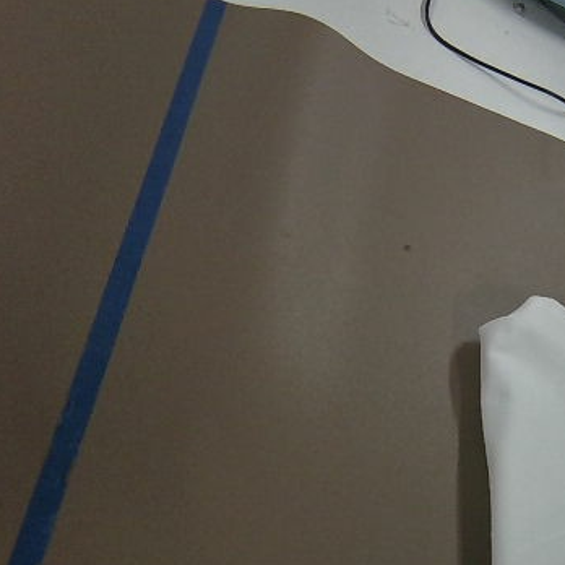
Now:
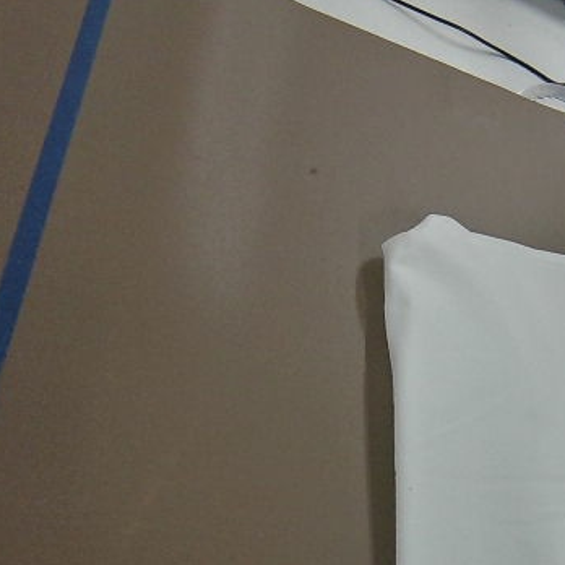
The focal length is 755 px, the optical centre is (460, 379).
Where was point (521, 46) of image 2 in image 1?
out of view
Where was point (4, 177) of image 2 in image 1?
[86, 258]
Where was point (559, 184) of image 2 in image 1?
out of view
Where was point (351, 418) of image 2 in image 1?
[443, 523]
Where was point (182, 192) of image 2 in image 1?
[270, 272]
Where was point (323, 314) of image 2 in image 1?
[415, 405]
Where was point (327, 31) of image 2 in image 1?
[422, 100]
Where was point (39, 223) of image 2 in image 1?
[121, 307]
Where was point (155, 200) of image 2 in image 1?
[241, 281]
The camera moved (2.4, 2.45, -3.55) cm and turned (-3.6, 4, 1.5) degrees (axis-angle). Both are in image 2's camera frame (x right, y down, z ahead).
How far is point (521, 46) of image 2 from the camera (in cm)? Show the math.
Same point in image 1: out of view, so can't triangulate
Depth ≈ 70.3 cm
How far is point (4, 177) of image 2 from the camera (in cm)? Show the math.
Same point in image 1: (86, 258)
Lens distortion: small
Corrected for the turn = (86, 258) rotated by (3.6, -4, -1.5) degrees = (9, 214)
Disparity in y = 214 - 177 = 37 px
Pixels from centre = 214 - 379 = -165 px
Depth = (focal length · move down - pixels from centre · move ahead) / disparity = (755 · 2.45 - (-165) · (-3.55)) / 37 = (1849.75 - 585.75) / 37 = 1264 / 37 = 34.2 cm
